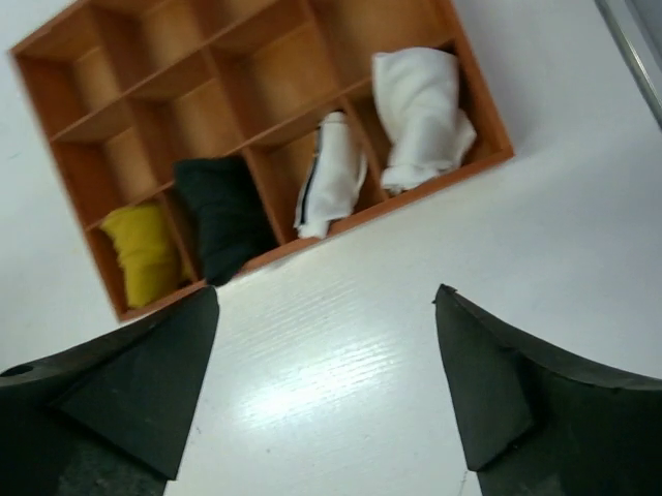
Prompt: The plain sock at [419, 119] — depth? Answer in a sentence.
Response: The plain sock at [419, 119] sits about 27.6 centimeters away.

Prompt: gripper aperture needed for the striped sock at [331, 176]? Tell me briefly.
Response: About 4.1 centimeters across.

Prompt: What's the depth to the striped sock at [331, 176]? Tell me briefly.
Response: Roughly 28.9 centimeters from the viewpoint.

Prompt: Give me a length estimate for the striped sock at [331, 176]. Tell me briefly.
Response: 8.6 centimeters.

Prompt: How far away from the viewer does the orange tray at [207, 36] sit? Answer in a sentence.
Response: I'd say 32.1 centimeters.

